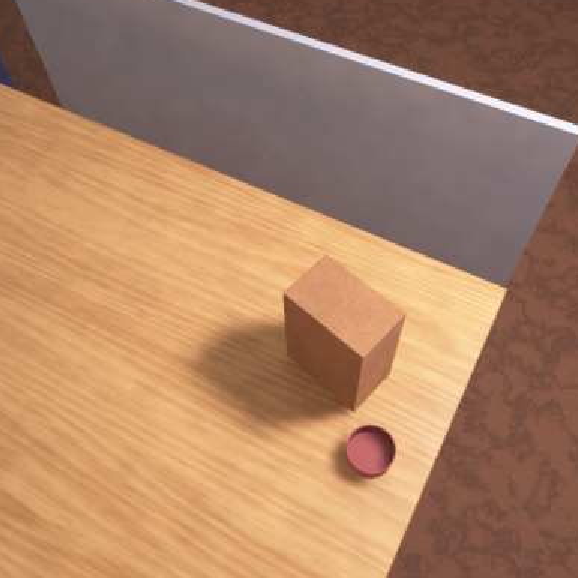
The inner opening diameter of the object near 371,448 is 0.069 meters.
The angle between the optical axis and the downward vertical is 31°.
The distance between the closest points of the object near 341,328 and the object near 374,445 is 0.033 meters.
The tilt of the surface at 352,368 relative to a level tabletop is 90°.
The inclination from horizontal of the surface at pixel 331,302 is 0°.
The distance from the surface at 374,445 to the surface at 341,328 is 0.224 meters.
